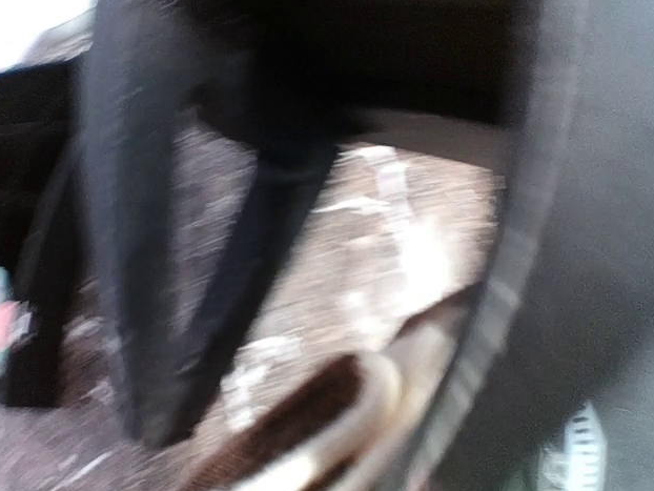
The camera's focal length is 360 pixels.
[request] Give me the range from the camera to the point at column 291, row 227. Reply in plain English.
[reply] The estimated depth of the point at column 291, row 227 from the camera is 77 millimetres.
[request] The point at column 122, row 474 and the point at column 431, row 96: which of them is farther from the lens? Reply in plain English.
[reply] From the camera's viewpoint, the farther of the point at column 122, row 474 and the point at column 431, row 96 is the point at column 122, row 474.
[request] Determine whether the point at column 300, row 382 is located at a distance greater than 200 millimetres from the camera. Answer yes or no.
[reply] yes
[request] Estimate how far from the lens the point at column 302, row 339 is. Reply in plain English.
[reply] The point at column 302, row 339 appears at a camera distance of 277 millimetres.
